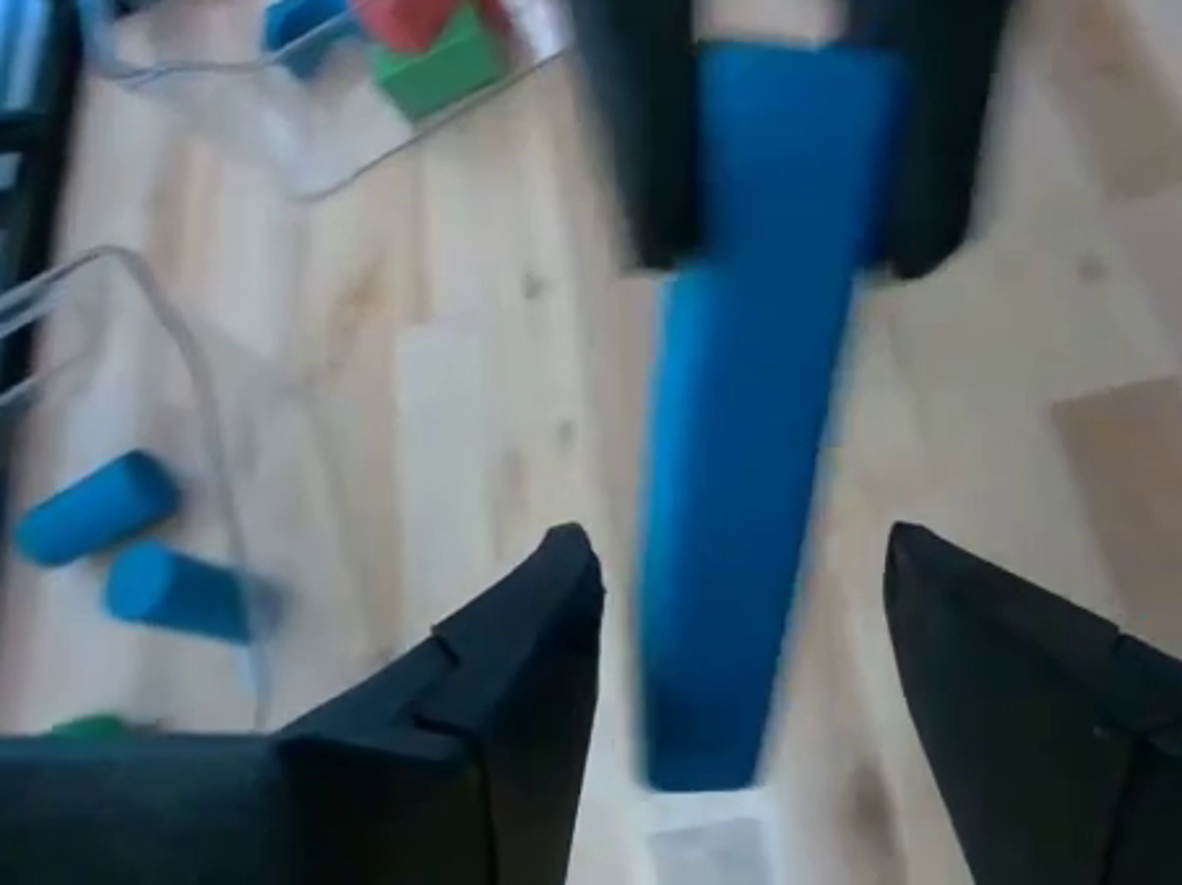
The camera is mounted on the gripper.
Estimate the camera's range to the long blue block @ 797,102.
A. 10.0 centimetres B. 6.4 centimetres
=> B
Can I get the width of the long blue block @ 797,102 (cm)?
=> 1.5 centimetres
